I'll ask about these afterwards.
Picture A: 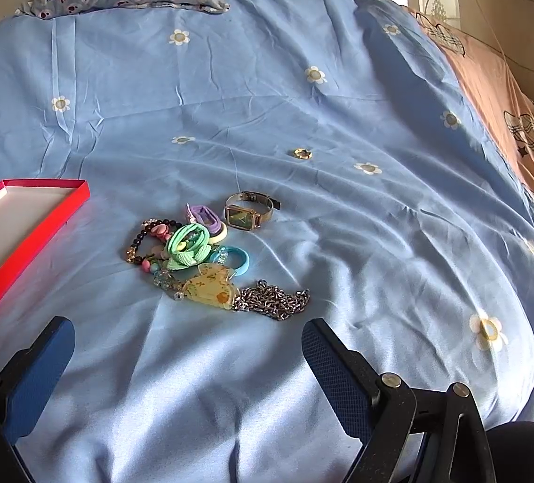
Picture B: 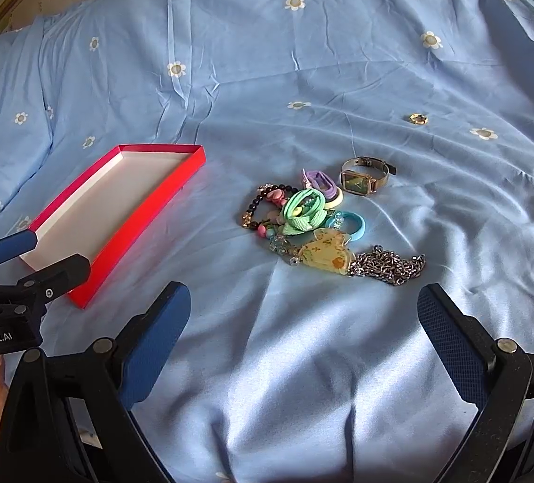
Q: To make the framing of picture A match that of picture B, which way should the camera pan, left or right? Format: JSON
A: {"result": "left"}
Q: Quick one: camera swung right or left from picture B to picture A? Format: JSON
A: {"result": "right"}
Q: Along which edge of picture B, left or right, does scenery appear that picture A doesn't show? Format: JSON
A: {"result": "left"}
